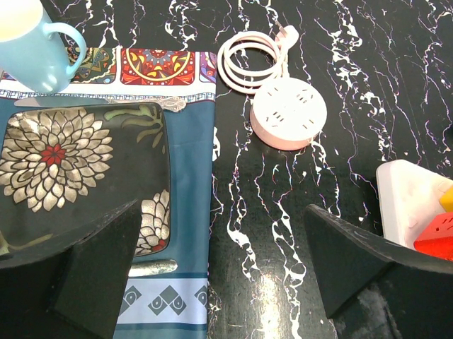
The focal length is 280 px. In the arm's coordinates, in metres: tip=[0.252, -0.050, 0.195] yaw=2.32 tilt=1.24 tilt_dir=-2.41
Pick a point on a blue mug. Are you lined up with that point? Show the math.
Blue mug: pixel (33, 54)
Going straight down, the gripper lands at: (215, 247)
Error right in the image ~ -0.216 m
Error up in the image ~ 0.201 m
Image right, in the arm's axes = (cos(yaw), sin(yaw)) = (cos(2.32), sin(2.32)) = (-0.681, 0.732)
Image up, in the arm's axes = (-sin(yaw), cos(yaw)) = (-0.732, -0.681)
Move = error right * image right + error up * image up = -0.216 * (-0.681, 0.732) + 0.201 * (-0.732, -0.681) = (0.000, -0.295) m
New position = tip + move = (0.252, -0.050) + (0.000, -0.295) = (0.252, -0.345) m
Distance to move = sqrt(0.000**2 + (-0.295)**2) = 0.295 m
Lined up (within 0.02 m)? 0.295 >= 0.02, so no
